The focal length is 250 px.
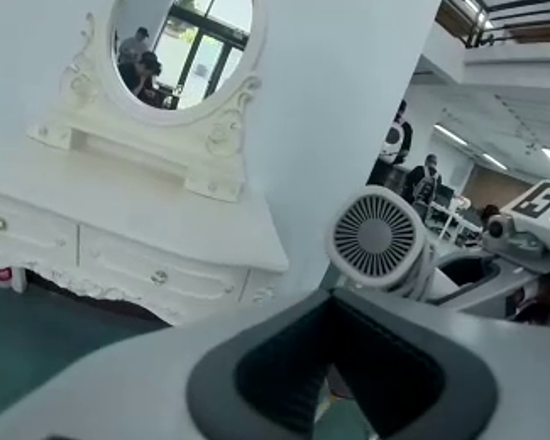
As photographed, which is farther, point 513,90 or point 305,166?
point 513,90

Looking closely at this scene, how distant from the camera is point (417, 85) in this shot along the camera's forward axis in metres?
2.946

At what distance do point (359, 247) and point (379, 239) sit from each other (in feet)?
0.053

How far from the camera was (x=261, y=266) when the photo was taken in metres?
0.635

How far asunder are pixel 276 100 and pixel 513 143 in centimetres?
453.8

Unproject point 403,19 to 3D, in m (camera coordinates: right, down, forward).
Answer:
(0.505, -0.809, 0.750)

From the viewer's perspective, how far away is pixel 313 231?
1117 mm

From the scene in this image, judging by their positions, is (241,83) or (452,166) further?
(452,166)

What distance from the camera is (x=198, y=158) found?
2.831ft

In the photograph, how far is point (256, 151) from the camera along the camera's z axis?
2.965ft

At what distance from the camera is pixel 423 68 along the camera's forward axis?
2.369 meters

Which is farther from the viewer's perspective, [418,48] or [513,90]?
[513,90]

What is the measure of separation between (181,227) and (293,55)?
66.6 cm

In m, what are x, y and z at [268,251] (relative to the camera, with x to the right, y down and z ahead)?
(-0.019, 0.084, 0.697)

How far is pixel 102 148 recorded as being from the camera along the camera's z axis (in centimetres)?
75.1

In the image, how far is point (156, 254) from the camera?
1.875 feet

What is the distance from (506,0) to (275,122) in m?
3.358

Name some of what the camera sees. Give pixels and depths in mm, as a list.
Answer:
- hair dryer (379, 242): 177 mm
